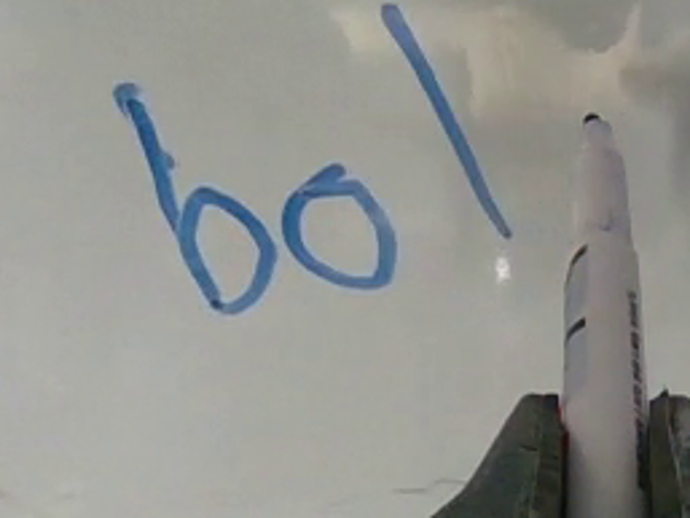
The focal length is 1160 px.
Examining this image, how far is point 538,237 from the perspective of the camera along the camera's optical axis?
0.214 m

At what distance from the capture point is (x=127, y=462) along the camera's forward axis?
0.267 metres

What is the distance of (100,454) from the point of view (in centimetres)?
26.7

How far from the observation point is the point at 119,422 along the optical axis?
0.260 m

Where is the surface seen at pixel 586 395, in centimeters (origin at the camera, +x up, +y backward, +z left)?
(-1.5, -12.7, -2.7)

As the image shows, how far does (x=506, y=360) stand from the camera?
0.758 feet

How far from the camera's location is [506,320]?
22.6cm

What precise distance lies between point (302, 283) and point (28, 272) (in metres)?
0.053

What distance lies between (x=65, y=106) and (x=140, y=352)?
55 mm

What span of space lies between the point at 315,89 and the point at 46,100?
0.156ft

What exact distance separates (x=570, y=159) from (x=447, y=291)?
3.8 cm

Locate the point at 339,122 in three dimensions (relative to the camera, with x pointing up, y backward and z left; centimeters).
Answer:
(2.4, -20.9, 0.0)

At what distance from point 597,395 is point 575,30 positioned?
8.3 centimetres

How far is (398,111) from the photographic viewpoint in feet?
0.672

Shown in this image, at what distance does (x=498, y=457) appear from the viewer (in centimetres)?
11.8

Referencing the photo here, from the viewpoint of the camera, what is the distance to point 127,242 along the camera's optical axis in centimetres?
23.3

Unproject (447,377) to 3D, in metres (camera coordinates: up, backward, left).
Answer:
(-0.024, -0.236, -0.021)

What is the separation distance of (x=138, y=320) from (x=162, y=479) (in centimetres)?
4.4
